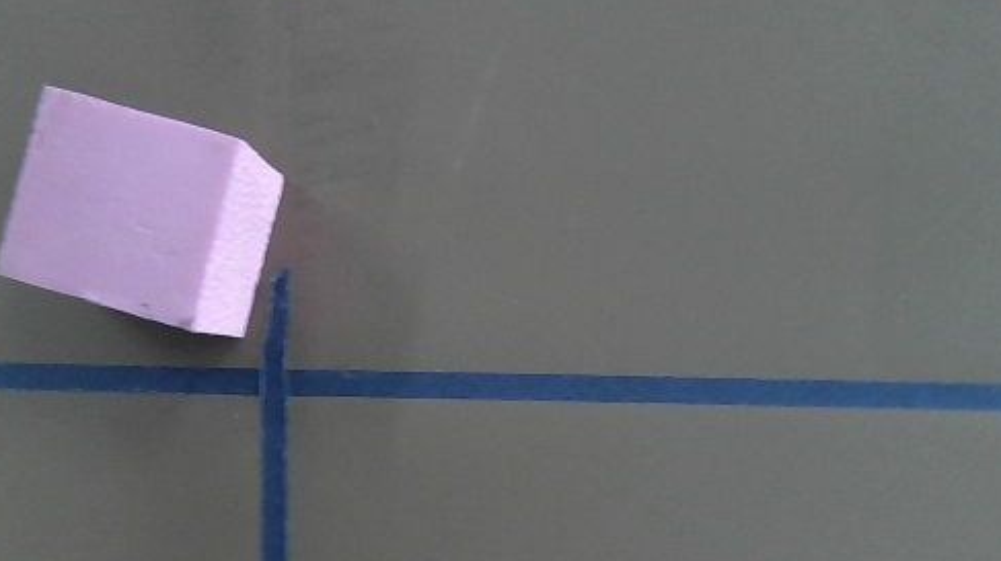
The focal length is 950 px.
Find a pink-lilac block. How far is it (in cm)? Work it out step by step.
Pixel: (142, 216)
Edges: (19, 180), (265, 248)
Apparent size = √((265 - 19)² + (248 - 180)²) = 255 px
True size ≈ 7.9 cm
Depth = focal length · true size / apparent size = 950 · 7.9 / 255 = 29.4 cm
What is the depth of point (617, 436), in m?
0.338
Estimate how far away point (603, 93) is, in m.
0.342
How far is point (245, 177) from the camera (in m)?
0.295
